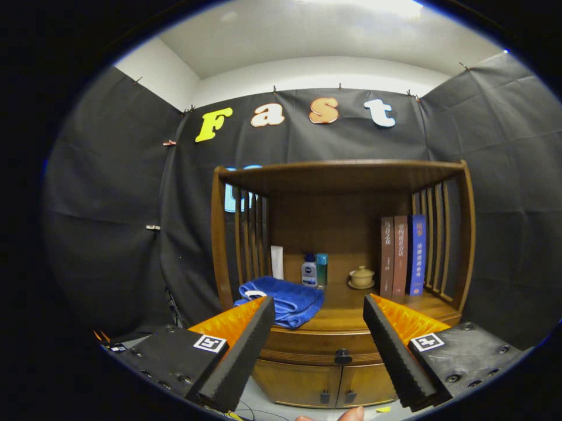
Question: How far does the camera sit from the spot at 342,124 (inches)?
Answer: 43.4 in.

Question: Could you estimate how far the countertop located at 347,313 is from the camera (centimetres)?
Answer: 38.2 cm.

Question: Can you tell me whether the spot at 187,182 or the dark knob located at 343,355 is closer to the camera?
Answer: The dark knob located at 343,355.

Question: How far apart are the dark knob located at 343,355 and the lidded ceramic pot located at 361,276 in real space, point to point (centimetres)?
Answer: 31.1 cm.

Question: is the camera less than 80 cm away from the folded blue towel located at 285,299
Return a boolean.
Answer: True

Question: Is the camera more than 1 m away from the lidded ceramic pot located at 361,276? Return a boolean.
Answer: False

